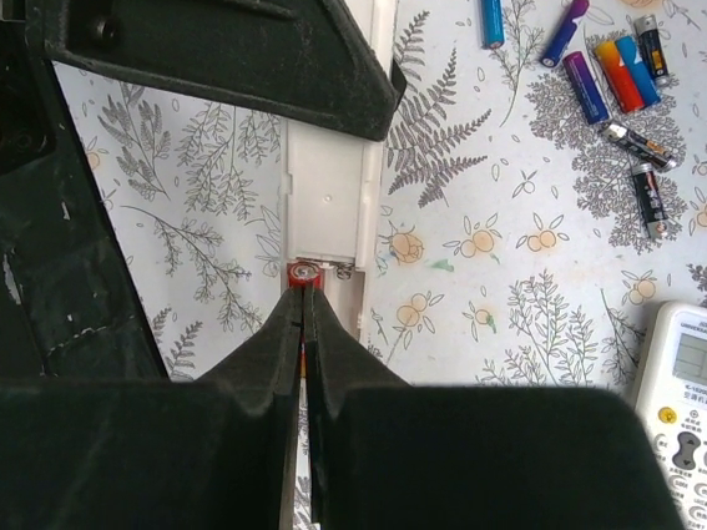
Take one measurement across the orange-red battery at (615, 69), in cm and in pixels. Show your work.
Physical size: about 4.2 cm
Opposite edges: (603, 44), (634, 109)
Apparent size = sqrt((634 - 603)^2 + (109 - 44)^2) = 72 px
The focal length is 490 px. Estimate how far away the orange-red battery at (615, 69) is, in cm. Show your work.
Depth = focal length * physical size / apparent size = 490 * 4.2 / 72 = 28.6 cm
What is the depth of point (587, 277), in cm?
27.6
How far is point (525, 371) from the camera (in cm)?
27.2
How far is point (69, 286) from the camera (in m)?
0.290
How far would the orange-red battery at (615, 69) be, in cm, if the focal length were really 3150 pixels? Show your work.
Depth = focal length * physical size / apparent size = 3150 * 4.2 / 72 = 183.8 cm
